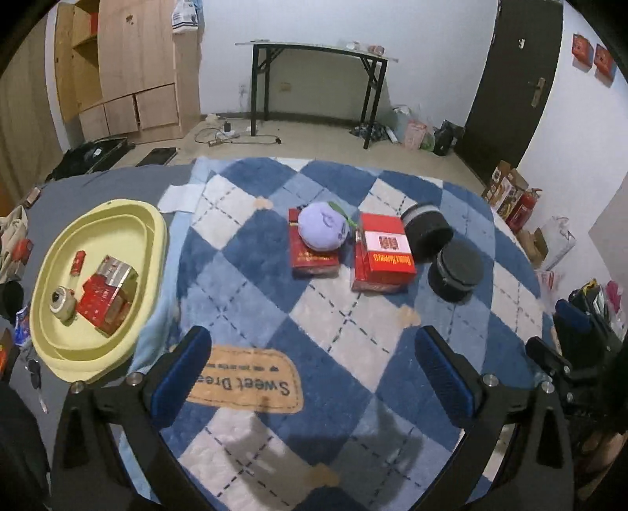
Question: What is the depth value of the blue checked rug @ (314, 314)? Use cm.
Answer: 26.0 cm from the camera.

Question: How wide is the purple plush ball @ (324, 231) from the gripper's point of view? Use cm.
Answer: Approximately 6.1 cm.

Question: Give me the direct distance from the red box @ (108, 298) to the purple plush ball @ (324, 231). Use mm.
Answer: roughly 256 mm

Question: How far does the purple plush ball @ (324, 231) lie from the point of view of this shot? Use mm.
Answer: Looks like 262 mm.

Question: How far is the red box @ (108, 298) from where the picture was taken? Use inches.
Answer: 7.7 in from the camera.

